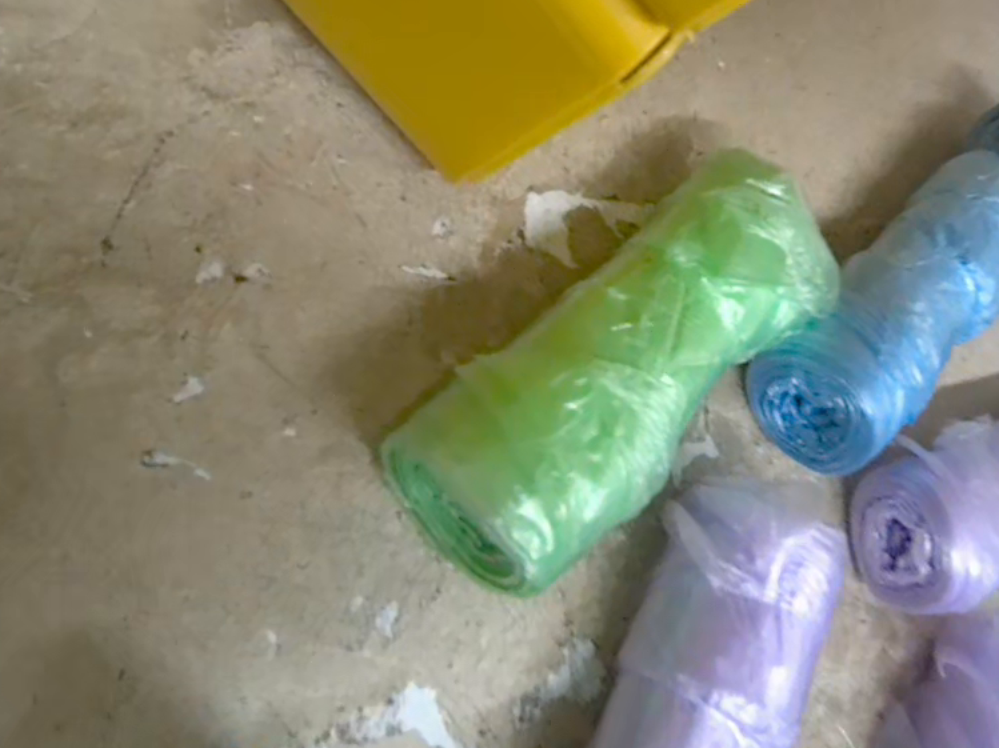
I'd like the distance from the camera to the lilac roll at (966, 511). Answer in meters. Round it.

Maybe 0.22 meters.

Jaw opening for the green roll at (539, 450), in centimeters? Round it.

Approximately 3 centimeters.

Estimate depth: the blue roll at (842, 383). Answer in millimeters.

About 206 millimeters from the camera.

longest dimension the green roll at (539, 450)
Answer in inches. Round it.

It's about 4 inches long.

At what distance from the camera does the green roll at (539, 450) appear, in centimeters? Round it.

Looks like 16 centimeters.

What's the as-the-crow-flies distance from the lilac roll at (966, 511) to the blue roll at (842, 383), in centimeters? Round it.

About 5 centimeters.

